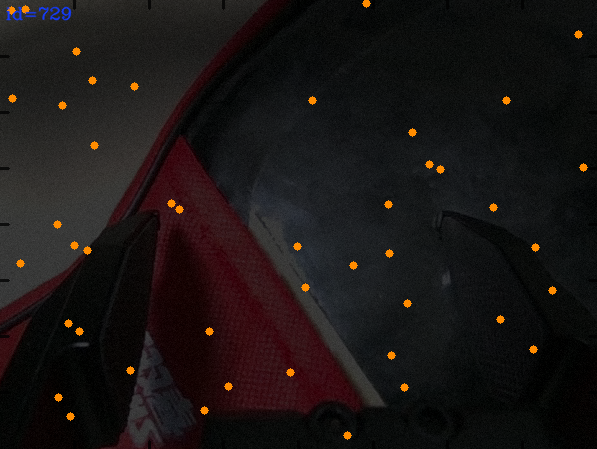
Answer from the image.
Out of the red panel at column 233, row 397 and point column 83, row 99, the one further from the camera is point column 83, row 99.
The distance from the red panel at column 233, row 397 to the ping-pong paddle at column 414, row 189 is 7.8 centimetres.
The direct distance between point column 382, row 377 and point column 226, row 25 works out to 11.8 centimetres.
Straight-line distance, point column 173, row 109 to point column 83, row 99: 3.2 centimetres.
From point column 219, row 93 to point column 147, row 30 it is 3.4 centimetres.
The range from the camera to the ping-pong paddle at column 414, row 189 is 15.1 centimetres.
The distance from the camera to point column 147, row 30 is 16.2 centimetres.
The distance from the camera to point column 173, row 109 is 15.6 centimetres.
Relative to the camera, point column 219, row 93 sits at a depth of 15.7 centimetres.
